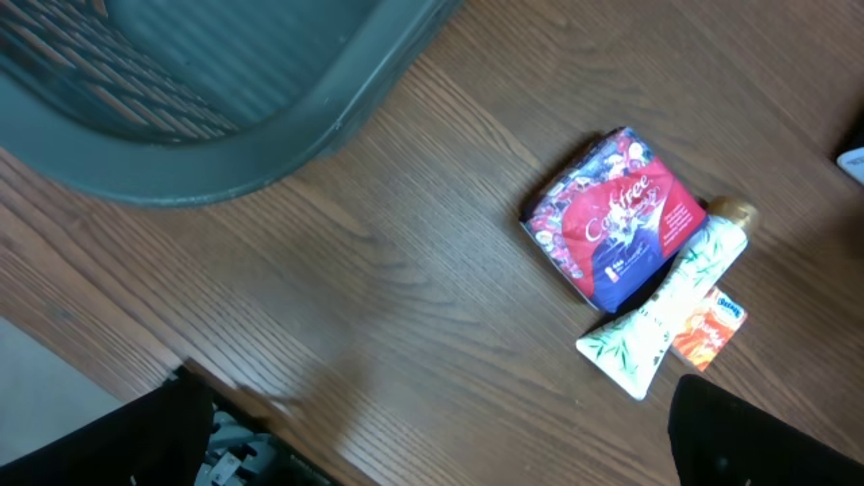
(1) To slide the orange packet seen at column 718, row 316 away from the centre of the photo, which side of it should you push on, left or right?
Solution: left
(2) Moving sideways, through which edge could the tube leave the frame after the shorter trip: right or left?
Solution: right
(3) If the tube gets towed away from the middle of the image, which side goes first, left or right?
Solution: right
